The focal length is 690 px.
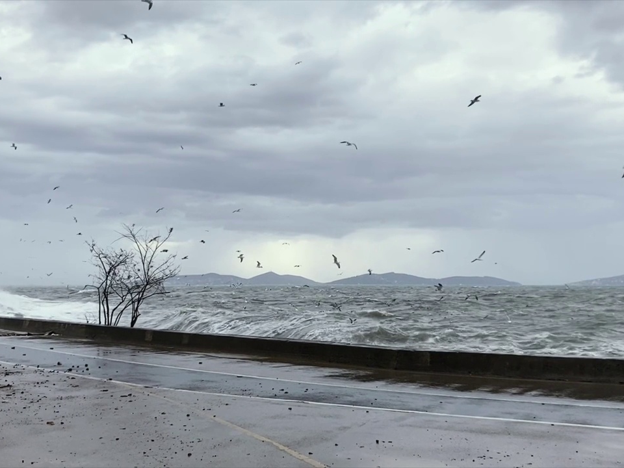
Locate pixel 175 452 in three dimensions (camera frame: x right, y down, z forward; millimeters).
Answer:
(-1432, 2281, 7222)

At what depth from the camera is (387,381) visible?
12588mm

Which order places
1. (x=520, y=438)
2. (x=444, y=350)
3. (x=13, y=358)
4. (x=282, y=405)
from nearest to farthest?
(x=520, y=438) < (x=282, y=405) < (x=444, y=350) < (x=13, y=358)

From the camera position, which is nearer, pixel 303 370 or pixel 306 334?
pixel 303 370

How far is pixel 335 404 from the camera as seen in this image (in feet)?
33.1

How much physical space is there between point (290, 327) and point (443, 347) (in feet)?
23.3

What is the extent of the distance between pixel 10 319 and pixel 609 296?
5365 centimetres

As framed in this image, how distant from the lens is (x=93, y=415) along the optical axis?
30.4 feet

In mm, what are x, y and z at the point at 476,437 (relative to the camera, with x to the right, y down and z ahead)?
(1890, 2338, 7929)

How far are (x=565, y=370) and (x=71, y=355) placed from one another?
11589mm

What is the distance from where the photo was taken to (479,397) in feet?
35.2

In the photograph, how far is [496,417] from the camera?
909 cm

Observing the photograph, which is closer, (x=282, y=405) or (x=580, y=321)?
(x=282, y=405)

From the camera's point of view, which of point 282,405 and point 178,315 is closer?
point 282,405

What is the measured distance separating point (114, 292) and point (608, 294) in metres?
54.9

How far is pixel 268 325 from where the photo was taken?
2796cm

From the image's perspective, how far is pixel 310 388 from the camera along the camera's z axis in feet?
38.3

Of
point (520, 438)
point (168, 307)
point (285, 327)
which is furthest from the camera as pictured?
point (168, 307)

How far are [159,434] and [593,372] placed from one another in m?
7.86

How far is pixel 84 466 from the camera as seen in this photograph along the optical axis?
22.0ft

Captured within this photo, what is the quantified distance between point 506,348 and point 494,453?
14.5 m

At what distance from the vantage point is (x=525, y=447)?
7.45m

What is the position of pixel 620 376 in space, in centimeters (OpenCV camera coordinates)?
(533, 245, 1189)
